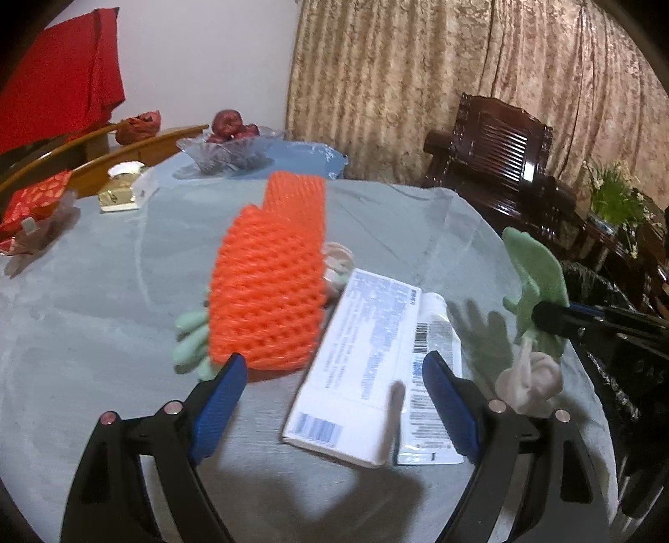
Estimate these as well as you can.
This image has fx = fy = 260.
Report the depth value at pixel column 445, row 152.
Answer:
41.2 inches
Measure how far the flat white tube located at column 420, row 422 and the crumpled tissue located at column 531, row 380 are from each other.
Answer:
3.0 inches
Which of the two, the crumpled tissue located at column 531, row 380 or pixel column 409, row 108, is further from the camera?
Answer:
Pixel column 409, row 108
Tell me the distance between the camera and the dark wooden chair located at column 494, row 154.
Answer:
51.2 inches
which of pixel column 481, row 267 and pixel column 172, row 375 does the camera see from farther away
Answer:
Pixel column 481, row 267
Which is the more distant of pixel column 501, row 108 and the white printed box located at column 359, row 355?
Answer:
Pixel column 501, row 108
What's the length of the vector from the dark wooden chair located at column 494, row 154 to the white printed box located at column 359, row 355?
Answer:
70.9 inches
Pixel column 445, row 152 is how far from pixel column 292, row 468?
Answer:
51.9 inches
